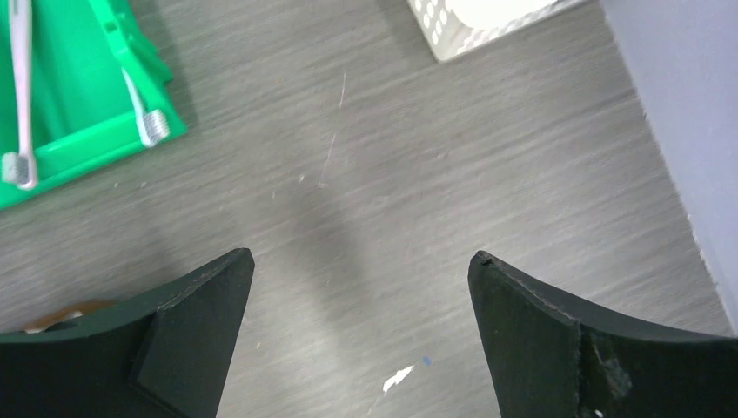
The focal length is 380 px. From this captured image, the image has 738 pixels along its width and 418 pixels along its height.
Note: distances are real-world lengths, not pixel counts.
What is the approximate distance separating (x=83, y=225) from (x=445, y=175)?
294 mm

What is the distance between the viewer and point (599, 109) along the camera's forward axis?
319 millimetres

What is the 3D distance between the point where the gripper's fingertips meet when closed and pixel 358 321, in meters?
0.169

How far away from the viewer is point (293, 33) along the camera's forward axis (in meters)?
0.309

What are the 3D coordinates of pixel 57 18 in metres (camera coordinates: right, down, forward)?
(-0.244, -0.155, 0.296)

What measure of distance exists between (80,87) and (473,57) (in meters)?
0.321

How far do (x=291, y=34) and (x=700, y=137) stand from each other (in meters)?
0.351

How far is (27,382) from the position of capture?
5.3 cm

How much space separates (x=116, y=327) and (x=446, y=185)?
268 mm

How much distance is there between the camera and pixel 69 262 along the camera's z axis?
0.968ft

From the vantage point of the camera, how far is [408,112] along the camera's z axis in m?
0.311

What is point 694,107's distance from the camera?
0.308 metres

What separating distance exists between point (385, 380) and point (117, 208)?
255mm

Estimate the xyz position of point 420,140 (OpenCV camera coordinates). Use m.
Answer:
(0.046, -0.060, 0.311)

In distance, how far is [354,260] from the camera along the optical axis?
12.02 inches

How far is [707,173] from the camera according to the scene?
1.034 feet

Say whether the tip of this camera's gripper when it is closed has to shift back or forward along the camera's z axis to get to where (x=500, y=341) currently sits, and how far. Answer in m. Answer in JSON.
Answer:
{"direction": "back", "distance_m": 0.033}

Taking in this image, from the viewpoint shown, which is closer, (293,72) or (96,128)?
(96,128)

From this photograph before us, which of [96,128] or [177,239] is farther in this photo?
[177,239]

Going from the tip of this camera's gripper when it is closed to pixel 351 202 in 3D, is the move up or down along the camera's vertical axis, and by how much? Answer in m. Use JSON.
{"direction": "up", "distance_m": 0.027}

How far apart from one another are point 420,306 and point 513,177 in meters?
0.132

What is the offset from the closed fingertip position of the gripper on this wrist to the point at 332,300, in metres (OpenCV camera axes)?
(-0.022, 0.051, 0.154)

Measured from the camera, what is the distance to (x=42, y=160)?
254 mm

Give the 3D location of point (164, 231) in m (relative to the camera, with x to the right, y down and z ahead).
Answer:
(-0.160, 0.014, 0.299)

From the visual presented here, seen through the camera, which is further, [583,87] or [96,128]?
[583,87]
